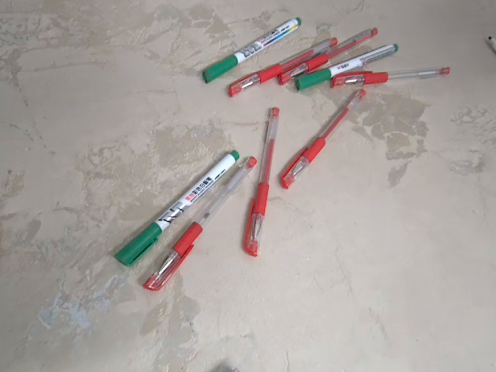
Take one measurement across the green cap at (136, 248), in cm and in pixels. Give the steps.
Physical span: about 4.0 cm
Edge pixels: (120, 262), (160, 228)
Apparent span = sqrt((160 - 120)^2 + (262 - 228)^2) = 52 px
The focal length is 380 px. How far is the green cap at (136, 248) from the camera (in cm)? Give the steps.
Depth = focal length * physical span / apparent span = 380 * 4.0 / 52 = 29.2 cm
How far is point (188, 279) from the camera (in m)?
0.312
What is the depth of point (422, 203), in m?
0.373
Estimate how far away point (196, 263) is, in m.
0.318
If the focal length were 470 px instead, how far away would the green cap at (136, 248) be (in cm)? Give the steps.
Depth = focal length * physical span / apparent span = 470 * 4.0 / 52 = 36.2 cm
